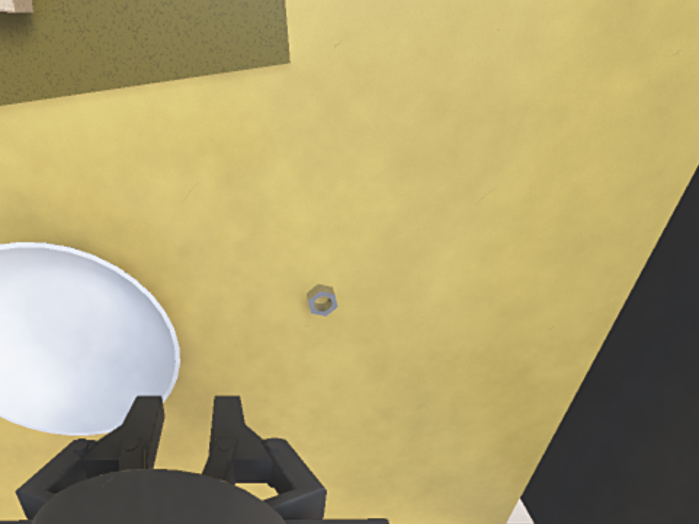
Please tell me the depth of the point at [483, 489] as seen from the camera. 47.8cm
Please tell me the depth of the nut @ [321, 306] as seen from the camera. 32.8cm
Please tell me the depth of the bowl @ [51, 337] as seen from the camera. 29.2cm
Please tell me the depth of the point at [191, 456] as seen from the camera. 38.3cm
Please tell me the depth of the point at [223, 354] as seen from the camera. 33.6cm
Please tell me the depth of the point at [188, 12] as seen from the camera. 22.5cm
